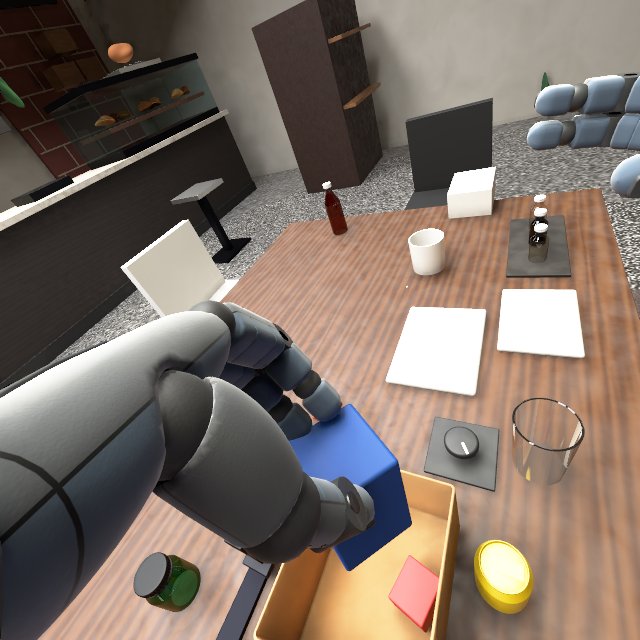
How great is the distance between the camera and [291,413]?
0.509ft

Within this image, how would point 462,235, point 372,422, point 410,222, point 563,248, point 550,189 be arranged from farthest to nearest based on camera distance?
1. point 550,189
2. point 410,222
3. point 462,235
4. point 563,248
5. point 372,422

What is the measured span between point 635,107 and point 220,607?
66.0 centimetres

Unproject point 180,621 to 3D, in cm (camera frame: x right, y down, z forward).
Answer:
(-19.3, 41.6, 45.1)

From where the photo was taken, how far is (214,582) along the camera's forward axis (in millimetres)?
473

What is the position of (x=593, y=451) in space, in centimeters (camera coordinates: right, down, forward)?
(37.5, 18.0, 44.8)

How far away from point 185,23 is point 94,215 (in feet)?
10.513

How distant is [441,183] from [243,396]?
2.042m

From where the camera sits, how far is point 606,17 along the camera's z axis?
2.888 m

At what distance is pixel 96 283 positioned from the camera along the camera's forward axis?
3116 mm

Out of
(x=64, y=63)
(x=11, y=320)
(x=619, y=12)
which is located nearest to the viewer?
(x=11, y=320)

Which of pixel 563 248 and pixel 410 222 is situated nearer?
pixel 563 248

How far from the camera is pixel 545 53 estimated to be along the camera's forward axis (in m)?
3.187

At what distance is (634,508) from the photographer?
392 mm

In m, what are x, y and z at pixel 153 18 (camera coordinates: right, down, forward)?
(-2.260, -4.092, 4.430)

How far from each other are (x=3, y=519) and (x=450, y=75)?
185.22 inches

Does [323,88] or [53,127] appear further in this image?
[53,127]

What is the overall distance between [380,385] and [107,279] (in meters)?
3.417

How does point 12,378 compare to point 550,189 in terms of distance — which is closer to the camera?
point 550,189

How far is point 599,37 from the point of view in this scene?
2982 mm

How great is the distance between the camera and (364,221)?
120.1 centimetres

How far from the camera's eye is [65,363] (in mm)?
64

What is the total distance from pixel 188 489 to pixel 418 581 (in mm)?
423
